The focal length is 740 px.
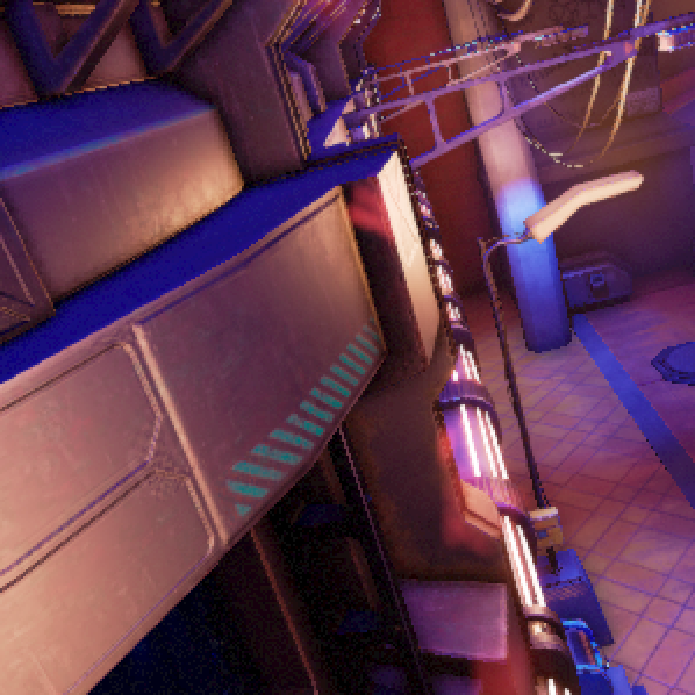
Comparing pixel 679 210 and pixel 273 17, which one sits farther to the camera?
pixel 679 210

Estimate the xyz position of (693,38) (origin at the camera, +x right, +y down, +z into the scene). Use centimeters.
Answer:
(261, -232, 528)

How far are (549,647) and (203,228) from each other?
3.03m

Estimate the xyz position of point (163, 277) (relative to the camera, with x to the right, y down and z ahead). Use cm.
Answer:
(-45, -18, 194)

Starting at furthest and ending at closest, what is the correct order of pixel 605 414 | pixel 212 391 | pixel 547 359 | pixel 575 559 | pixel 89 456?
pixel 547 359
pixel 605 414
pixel 575 559
pixel 212 391
pixel 89 456

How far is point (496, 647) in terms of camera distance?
3.41 metres

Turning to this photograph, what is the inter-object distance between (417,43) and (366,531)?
2118 centimetres

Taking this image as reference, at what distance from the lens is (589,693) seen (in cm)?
835

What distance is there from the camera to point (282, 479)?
6.84 ft

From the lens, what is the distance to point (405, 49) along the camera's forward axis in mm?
21704

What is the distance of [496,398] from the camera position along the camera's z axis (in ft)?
56.3

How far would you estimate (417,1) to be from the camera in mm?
21182

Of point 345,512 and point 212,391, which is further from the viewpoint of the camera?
point 345,512

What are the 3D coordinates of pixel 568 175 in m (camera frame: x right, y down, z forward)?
(6.25, -4.82, 20.12)

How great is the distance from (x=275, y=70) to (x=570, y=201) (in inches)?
223

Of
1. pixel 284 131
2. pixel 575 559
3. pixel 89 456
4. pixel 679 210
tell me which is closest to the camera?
pixel 89 456

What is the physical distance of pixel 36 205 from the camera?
6.53 feet

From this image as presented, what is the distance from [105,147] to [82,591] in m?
1.26

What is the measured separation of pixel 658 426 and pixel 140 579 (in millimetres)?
14094

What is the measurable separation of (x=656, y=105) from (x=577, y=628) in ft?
53.0

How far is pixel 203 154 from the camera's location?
2.78 m

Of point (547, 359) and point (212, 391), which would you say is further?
point (547, 359)

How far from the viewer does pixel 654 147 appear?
19706 mm
